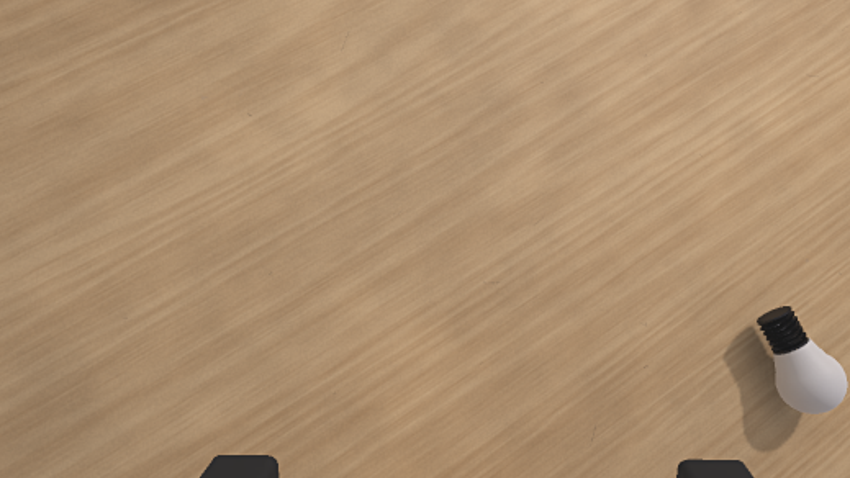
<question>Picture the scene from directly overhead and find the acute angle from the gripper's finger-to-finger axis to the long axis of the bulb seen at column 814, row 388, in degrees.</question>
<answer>61°</answer>
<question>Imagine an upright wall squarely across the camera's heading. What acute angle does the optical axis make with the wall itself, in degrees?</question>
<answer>13°</answer>
